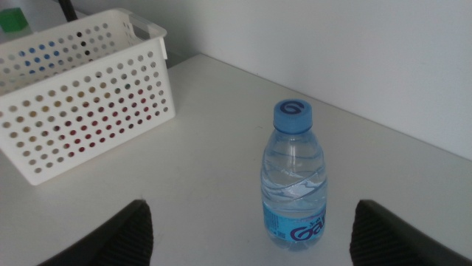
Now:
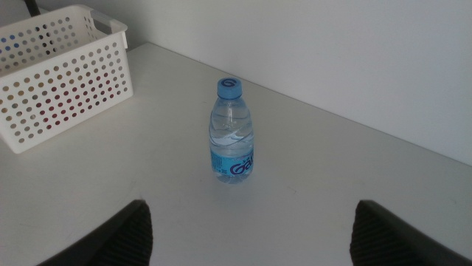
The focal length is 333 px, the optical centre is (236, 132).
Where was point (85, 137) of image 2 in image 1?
[114, 167]
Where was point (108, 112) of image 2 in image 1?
[144, 137]
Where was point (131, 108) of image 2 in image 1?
[171, 132]
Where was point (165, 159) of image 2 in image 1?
[204, 203]
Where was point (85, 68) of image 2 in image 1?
[114, 84]
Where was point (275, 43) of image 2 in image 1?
[358, 49]
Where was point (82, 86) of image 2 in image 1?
[111, 105]
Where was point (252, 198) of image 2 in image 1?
out of view
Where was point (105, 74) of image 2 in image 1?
[140, 91]
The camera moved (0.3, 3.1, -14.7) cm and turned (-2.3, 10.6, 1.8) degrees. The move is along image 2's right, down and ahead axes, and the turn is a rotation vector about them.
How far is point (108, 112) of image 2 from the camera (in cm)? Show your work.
Same point in image 1: (144, 137)
Lens distortion: small
Without the rotation = (144, 137) rotated by (2.3, -10.6, -1.8) degrees = (73, 128)
Disparity in x = 73 - 108 = -35 px
Pixels from centre = 73 - 236 = -163 px
Depth = (focal length * move right - pixels from centre * move ahead) / disparity = (333 * 0.3 - (-163) * (-14.7)) / (-35) = (99.9 - 2396.1) / (-35) = -2296.2 / (-35) = 65.6 cm
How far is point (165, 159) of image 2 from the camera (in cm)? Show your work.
Same point in image 1: (204, 203)
Lens distortion: small
Without the rotation = (204, 203) rotated by (2.3, -10.6, -1.8) degrees = (143, 193)
Disparity in y = 193 - 159 = 34 px
Pixels from centre = 193 - 132 = 61 px
Depth = (focal length * move down - pixels from centre * move ahead) / disparity = (333 * 3.1 - 61 * (-14.7)) / 34 = (1032.3 - (-896.7)) / 34 = 1929 / 34 = 56.7 cm
